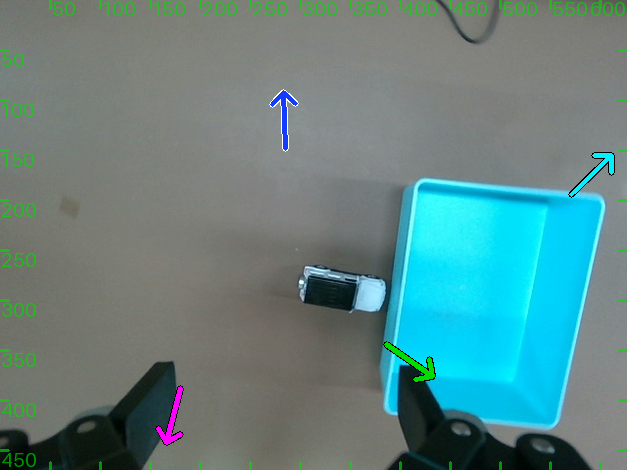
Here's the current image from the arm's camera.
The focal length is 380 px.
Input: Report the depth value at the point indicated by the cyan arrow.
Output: Approx. 22.1 in.
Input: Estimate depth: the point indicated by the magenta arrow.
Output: Approx. 24.8 in.
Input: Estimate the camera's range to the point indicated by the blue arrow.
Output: Approx. 21.8 in.
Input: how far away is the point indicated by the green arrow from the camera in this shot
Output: Approx. 23.9 in.
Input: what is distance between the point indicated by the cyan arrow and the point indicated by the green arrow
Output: Approx. 17.0 in.
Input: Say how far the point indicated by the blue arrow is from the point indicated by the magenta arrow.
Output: Approx. 23.5 in.
